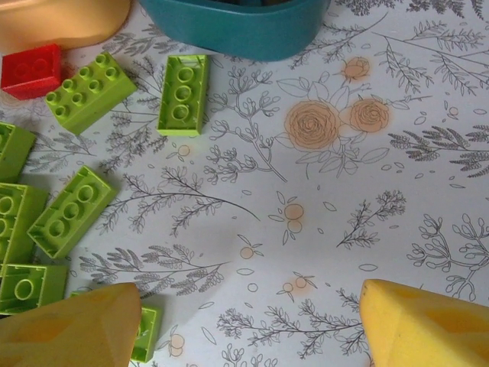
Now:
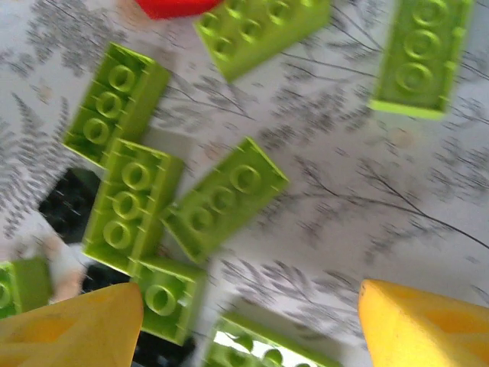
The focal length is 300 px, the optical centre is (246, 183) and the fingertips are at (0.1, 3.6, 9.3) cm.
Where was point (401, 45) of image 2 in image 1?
[173, 95]
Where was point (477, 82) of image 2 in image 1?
[224, 110]
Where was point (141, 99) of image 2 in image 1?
[7, 153]
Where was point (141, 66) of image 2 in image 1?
[9, 131]
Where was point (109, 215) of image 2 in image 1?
out of view
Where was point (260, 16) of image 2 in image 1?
[84, 90]
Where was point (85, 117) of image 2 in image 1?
out of view
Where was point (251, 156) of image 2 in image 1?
[89, 178]
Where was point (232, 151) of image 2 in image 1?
[75, 177]
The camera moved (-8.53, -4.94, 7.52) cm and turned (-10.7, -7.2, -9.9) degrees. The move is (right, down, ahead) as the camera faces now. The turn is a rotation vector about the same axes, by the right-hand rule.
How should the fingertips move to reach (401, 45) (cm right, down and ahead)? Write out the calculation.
Match in image 1: (173, 95)
Lens distortion: small
Without the rotation = (173, 95) rotated by (10.7, 7.2, 9.9) degrees = (230, 24)
Parallax in x = 230 − 401 = -171 px
Pixels from centre = 230 − 246 = -16 px
Depth = (focal length × move right − pixels from centre × move ahead) ÷ parallax = (300 × (-8.53) − (-16) × 7.52) ÷ (-171) = (-2559 − (-120.32)) ÷ (-171) = -2438.68 ÷ (-171) = 14.3 cm
Right of the camera ≈ 7.5 cm
Down from the camera ≈ -6.7 cm
From the fingertips = (right, down, depth) − fingertips = (7.5, -6.7, 14.3) − (0.1, 3.6, 9.3) = (7.4, -10.3, 5.0) cm
If I closed now, would that point be between the fingertips? no
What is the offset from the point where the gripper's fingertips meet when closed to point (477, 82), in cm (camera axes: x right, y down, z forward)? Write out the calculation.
Match in image 1: (224, 110)
Lens distortion: small
Without the rotation = (224, 110) rotated by (10.7, 7.2, 9.9) degrees = (280, 48)
Parallax in x = 280 − 477 = -197 px
Pixels from centre = 280 − 246 = 34 px
Depth = (focal length × move right − pixels from centre × move ahead) ÷ parallax = (300 × (-8.53) − 34 × 7.52) ÷ (-197) = (-2559 − 255.68) ÷ (-197) = -2814.68 ÷ (-197) = 14.3 cm
Right of the camera ≈ 11.2 cm
Down from the camera ≈ -4.9 cm
From the fingertips = (right, down, depth) − fingertips = (11.2, -4.9, 14.3) − (0.1, 3.6, 9.3) = (11.1, -8.5, 5.0) cm
If I closed now, would that point be between the fingertips? no
